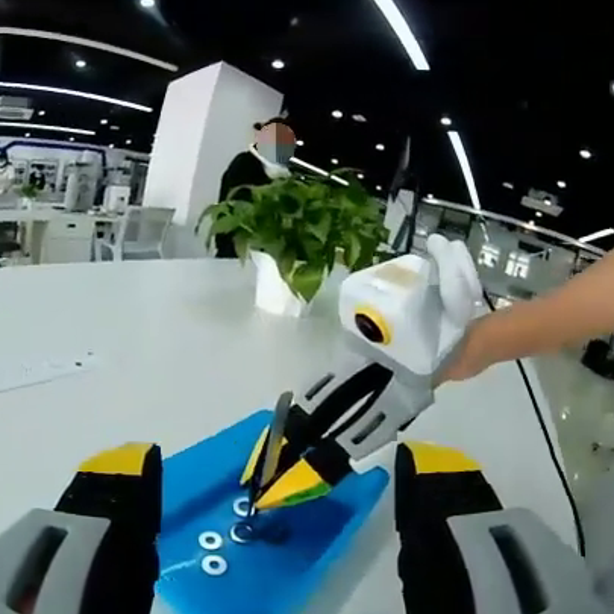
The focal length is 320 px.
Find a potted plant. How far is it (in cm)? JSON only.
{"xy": [297, 225], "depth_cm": 60.2}
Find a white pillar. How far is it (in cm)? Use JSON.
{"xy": [214, 105], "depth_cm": 281.6}
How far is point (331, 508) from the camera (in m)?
0.22
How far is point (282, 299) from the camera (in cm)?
70.5
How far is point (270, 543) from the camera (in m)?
0.18
